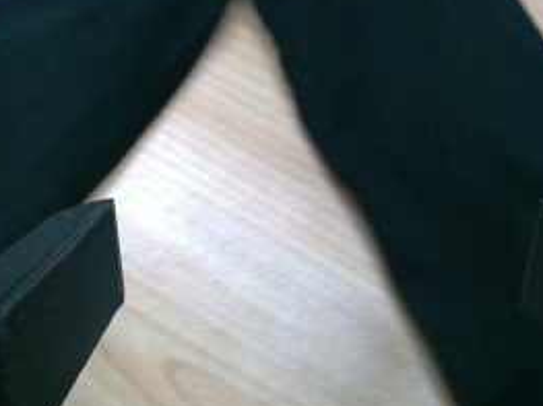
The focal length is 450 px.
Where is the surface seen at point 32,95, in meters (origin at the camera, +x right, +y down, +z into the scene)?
(-0.085, -0.038, 0.160)

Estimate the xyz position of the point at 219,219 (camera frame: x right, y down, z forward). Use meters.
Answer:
(-0.017, 0.005, 0.150)

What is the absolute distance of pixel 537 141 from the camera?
0.172 m

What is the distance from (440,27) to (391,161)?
0.077 metres

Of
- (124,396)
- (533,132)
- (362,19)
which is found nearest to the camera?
(124,396)

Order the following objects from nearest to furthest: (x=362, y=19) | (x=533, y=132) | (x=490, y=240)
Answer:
(x=490, y=240) < (x=533, y=132) < (x=362, y=19)

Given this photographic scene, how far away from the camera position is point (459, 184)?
0.161m

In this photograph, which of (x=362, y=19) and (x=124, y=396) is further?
(x=362, y=19)

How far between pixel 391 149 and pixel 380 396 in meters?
0.085

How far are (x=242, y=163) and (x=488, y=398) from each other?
0.347 feet

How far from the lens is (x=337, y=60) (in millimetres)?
183

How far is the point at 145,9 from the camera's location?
6.90 inches

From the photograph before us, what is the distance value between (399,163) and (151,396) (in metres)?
0.111

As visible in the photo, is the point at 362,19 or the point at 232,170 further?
the point at 362,19

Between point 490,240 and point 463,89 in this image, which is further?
point 463,89

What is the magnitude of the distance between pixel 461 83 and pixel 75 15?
0.158m

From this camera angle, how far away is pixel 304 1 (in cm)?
19.5

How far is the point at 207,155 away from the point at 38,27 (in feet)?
0.279

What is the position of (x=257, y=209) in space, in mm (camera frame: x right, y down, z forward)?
(-5, 2, 153)

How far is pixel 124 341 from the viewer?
132mm

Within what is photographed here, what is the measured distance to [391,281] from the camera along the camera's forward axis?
0.474 feet

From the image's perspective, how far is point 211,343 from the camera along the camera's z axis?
0.437 ft

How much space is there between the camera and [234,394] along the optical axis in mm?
128
